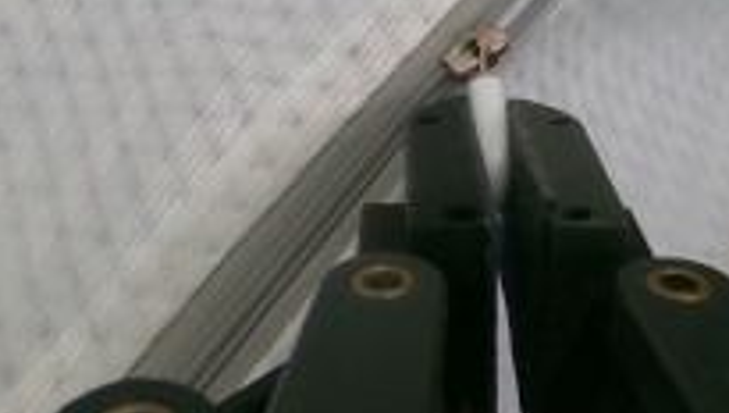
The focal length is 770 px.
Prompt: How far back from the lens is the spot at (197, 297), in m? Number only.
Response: 0.123

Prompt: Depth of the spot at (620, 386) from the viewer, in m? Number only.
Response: 0.079

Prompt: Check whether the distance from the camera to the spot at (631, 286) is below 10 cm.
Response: yes

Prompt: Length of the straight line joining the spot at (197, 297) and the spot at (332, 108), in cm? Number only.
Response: 4.4

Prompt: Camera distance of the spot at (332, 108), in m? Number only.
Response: 0.145

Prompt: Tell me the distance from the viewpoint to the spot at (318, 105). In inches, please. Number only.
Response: 5.7

